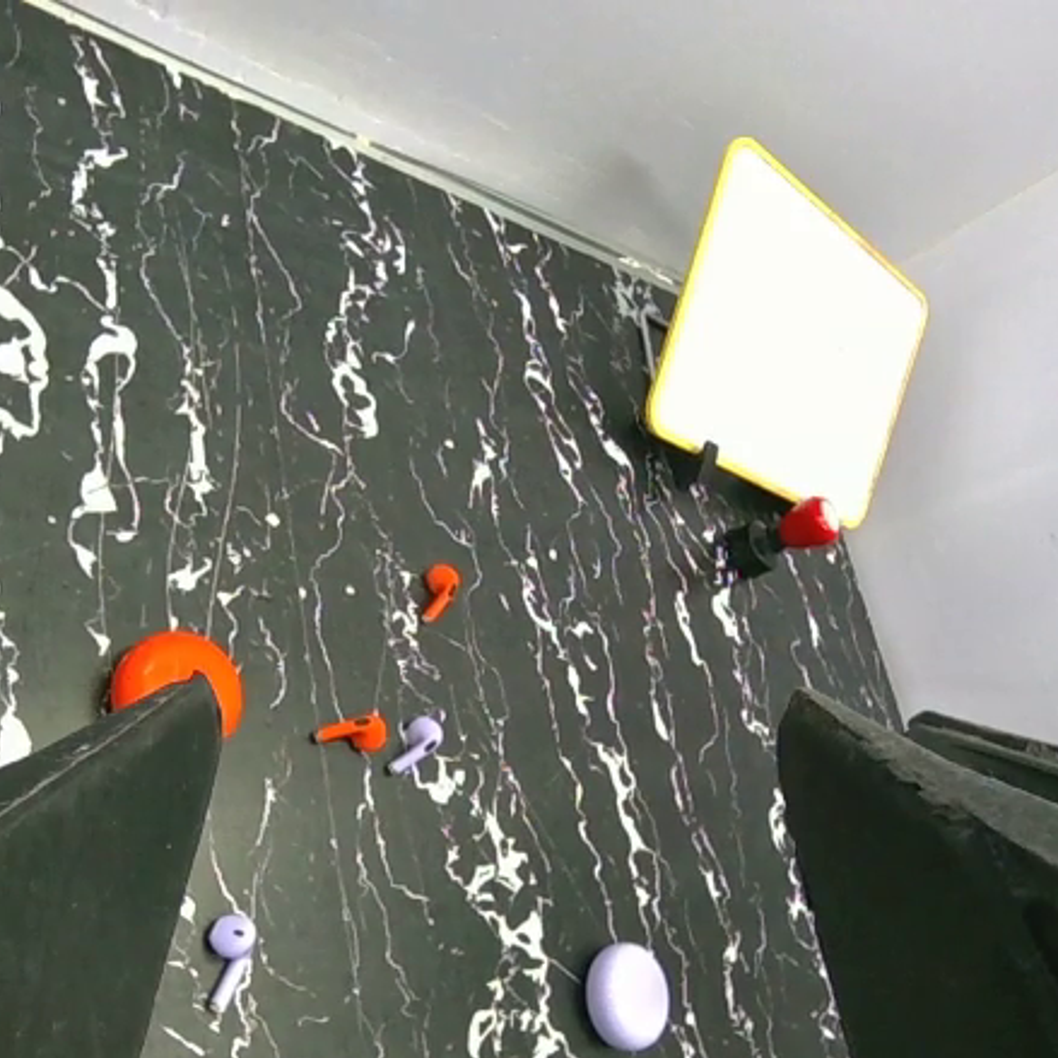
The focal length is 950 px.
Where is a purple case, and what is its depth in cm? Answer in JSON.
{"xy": [627, 996], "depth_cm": 45.5}
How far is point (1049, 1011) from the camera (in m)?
0.07
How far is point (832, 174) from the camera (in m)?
0.74
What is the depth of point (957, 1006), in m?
0.09
